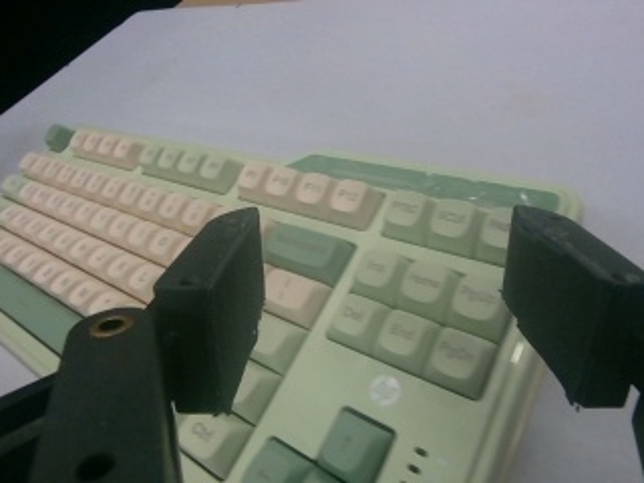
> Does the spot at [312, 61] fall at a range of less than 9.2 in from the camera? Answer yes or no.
No.
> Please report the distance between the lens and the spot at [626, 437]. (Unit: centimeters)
13 cm.
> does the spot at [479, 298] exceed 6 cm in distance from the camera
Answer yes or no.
Yes.
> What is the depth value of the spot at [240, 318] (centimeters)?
9 cm.
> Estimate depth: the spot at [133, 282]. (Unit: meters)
0.21 m.
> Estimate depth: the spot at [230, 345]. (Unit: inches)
3 in.
